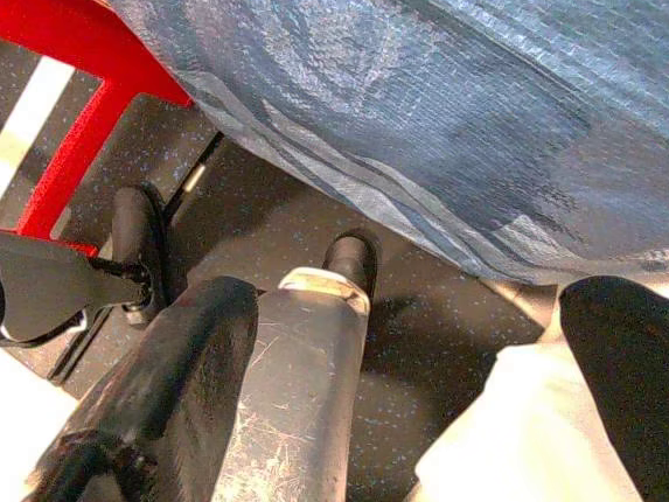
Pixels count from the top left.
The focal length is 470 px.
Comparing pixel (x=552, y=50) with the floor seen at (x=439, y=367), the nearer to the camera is pixel (x=552, y=50).
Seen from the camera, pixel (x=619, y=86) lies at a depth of ten centimetres.
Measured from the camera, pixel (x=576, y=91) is ten centimetres away.
